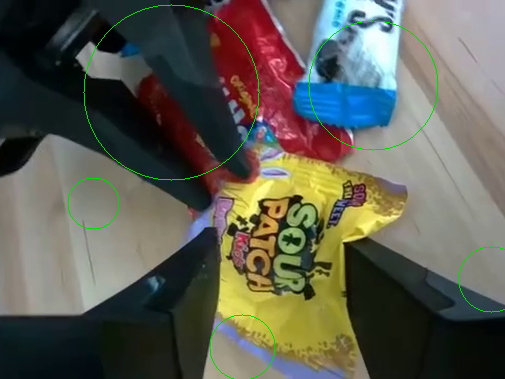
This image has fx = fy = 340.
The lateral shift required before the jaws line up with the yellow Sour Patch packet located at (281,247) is 0.1 centimetres to the left.
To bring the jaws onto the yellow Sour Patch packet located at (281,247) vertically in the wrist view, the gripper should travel 0.3 centimetres down.
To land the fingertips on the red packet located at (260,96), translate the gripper 0.8 centimetres to the left, 4.3 centimetres up and 3.8 centimetres forward.
